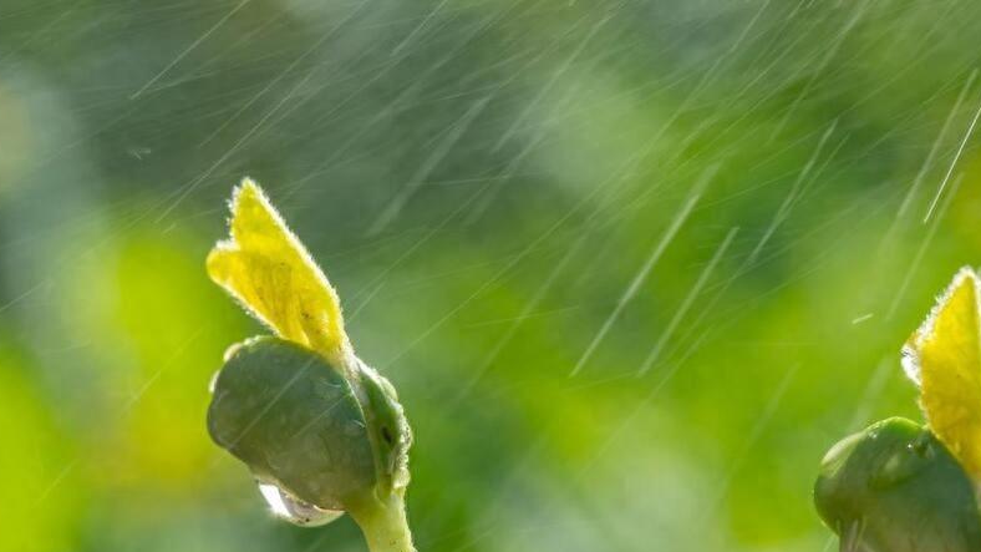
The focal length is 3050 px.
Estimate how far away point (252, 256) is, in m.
0.170
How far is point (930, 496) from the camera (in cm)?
15.9
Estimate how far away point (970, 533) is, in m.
0.160
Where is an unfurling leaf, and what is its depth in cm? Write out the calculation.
Position in the image: (959, 374)
Endpoints: (952, 278), (975, 481)
Size in pixels = √((975 − 952)² + (481 − 278)²) = 204 px
Real size ≈ 1.1 cm
Distance = focal length × real size / size in pixels = 3050 × 1.1 / 204 = 16.4 cm
